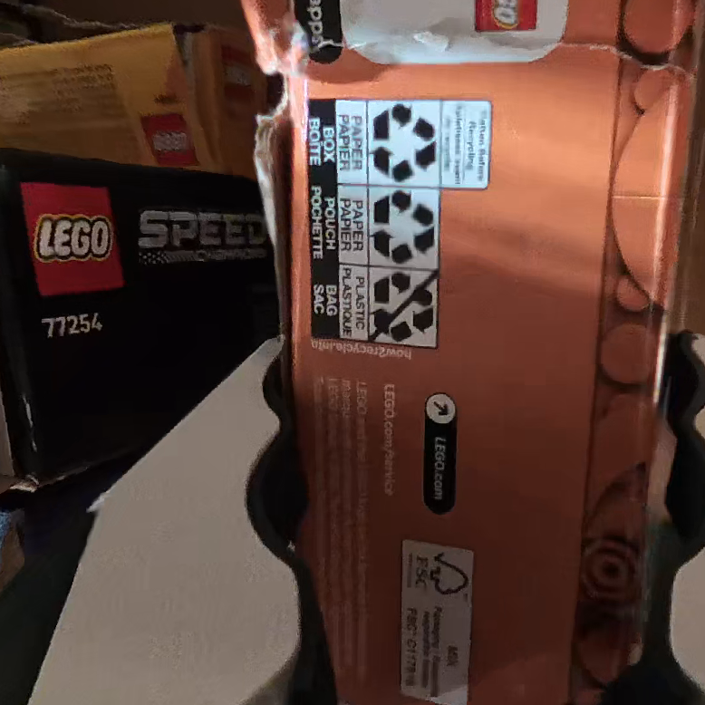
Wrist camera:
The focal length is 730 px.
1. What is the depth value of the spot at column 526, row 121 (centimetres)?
~9.2 centimetres.
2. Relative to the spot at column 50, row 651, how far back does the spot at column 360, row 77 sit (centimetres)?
~2.3 centimetres.
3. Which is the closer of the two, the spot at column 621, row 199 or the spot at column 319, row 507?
The spot at column 621, row 199.
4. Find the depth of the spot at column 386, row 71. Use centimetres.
~9.9 centimetres.
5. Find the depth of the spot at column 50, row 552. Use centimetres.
~9.0 centimetres.
